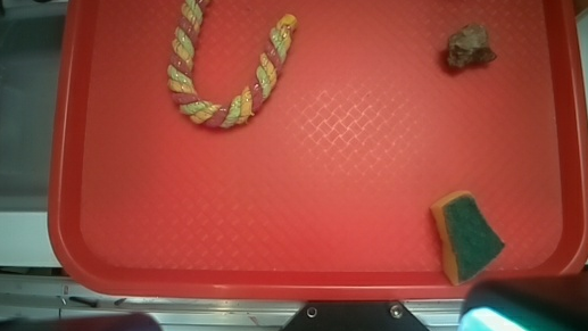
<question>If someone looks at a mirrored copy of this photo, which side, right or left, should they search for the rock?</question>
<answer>left</answer>
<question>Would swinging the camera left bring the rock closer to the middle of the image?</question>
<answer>no</answer>
